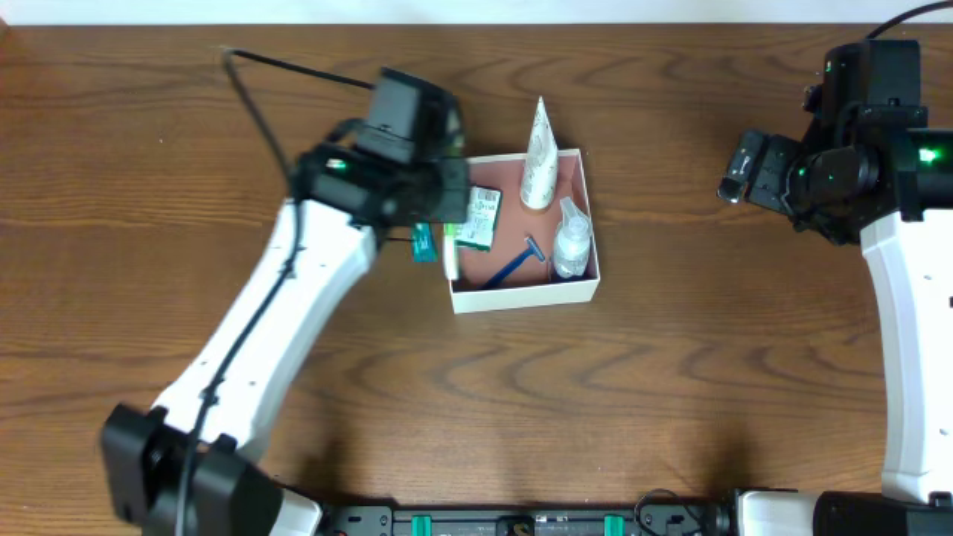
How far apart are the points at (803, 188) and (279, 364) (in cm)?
44.2
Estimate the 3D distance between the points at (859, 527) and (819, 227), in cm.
28.1
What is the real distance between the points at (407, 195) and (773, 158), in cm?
33.5
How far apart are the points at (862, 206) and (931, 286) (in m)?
0.071
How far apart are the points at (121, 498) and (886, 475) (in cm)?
49.1
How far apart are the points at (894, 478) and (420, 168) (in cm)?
43.1
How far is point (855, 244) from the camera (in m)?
0.634
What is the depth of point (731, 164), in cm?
63.7
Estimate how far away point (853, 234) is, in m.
0.613
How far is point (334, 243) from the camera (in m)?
0.479
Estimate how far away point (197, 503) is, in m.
0.412
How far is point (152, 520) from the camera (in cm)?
44.7
